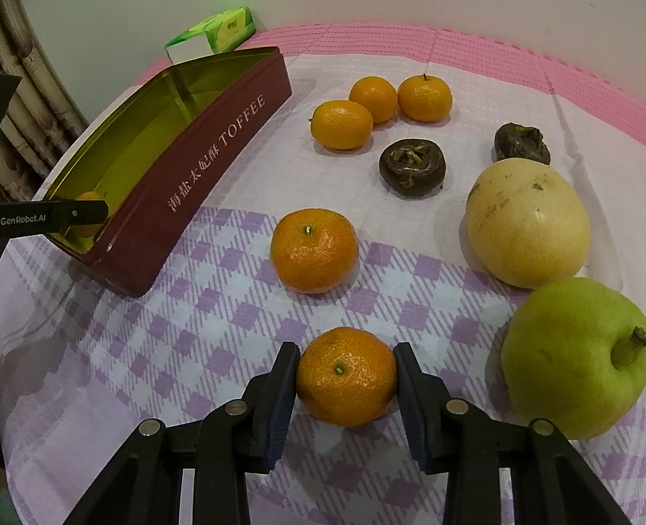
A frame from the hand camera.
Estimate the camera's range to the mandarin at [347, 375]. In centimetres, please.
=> Roughly 9.5 cm.
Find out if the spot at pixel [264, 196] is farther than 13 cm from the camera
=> Yes.
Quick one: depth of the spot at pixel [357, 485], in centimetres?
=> Roughly 9.8 cm.
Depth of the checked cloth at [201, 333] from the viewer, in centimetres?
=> Roughly 14.4 cm.
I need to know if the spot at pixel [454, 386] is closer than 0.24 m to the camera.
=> Yes.
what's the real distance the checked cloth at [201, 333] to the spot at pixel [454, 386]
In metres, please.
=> Roughly 0.126 m.
